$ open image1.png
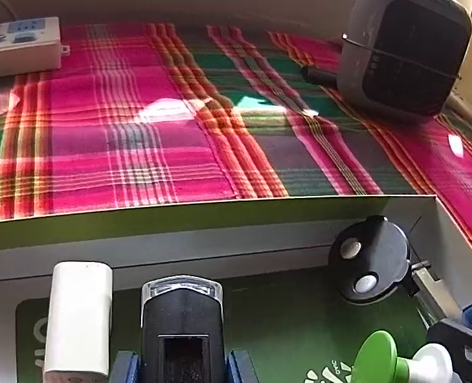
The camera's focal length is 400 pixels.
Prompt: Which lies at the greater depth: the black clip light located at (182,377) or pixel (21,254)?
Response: Pixel (21,254).

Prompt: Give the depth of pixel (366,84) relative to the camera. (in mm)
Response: 329 millimeters.

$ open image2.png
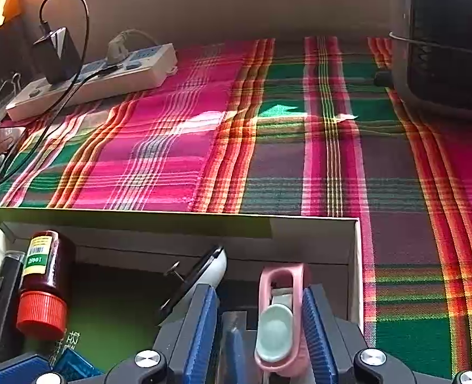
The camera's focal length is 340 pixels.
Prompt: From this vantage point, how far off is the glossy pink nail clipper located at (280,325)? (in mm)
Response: 115 millimeters.

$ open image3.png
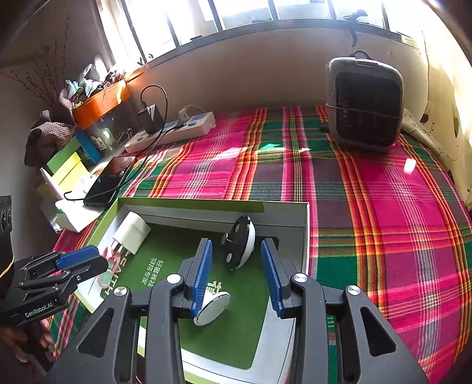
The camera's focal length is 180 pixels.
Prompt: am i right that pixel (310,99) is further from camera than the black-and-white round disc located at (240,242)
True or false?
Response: True.

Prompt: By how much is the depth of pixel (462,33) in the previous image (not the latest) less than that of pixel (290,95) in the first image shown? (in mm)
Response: 163 millimeters.

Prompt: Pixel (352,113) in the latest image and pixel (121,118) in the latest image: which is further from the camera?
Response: Pixel (121,118) in the latest image.

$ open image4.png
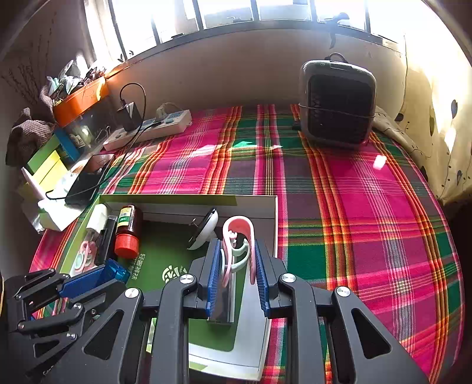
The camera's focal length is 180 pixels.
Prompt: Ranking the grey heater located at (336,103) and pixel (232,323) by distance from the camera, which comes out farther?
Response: The grey heater located at (336,103).

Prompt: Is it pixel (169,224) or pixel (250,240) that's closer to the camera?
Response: Pixel (250,240).

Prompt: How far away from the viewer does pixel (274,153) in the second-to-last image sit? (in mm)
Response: 249 millimeters.

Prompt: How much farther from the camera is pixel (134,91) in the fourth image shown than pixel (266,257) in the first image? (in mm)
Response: 266 millimeters.

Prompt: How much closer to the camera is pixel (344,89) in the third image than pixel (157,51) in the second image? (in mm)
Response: 197 millimeters.

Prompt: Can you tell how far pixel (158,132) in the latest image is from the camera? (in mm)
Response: 359 millimeters.

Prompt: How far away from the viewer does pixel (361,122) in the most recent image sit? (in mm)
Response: 196 millimeters.

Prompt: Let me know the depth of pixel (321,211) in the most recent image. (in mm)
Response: 180 millimeters.

